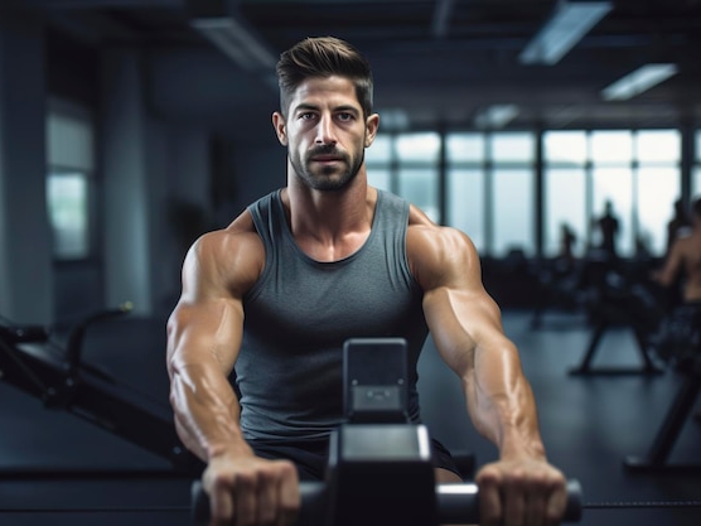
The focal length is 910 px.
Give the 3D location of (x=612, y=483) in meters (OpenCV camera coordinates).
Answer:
(0.87, 0.73, 3.04)

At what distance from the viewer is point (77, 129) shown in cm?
791

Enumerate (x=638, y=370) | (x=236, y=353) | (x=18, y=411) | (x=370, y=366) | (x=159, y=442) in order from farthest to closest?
(x=638, y=370) > (x=18, y=411) > (x=159, y=442) > (x=236, y=353) > (x=370, y=366)

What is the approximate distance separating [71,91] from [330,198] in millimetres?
6798

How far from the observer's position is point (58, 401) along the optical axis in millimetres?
2921

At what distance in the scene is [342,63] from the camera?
130 cm

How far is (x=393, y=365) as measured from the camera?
3.30 feet

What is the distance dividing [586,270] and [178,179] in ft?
19.6

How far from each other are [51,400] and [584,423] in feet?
7.50

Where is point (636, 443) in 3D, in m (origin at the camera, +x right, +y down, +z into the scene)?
(1.14, 0.72, 3.66)

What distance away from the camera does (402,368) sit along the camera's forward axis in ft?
3.29

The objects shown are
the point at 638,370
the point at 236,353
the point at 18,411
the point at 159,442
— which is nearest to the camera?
the point at 236,353

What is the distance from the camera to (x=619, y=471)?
323 centimetres

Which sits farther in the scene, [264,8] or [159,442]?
[264,8]

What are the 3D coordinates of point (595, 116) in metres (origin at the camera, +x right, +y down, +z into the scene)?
(3.18, -1.89, 11.85)

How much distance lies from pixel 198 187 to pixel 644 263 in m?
5.19

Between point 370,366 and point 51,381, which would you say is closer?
point 370,366

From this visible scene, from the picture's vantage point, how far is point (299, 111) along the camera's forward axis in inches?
51.4

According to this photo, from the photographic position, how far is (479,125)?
1290 centimetres

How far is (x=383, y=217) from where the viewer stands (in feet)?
4.81

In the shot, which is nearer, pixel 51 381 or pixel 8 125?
pixel 51 381

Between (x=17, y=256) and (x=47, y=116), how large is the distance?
117cm

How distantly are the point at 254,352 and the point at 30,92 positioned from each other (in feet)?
18.0
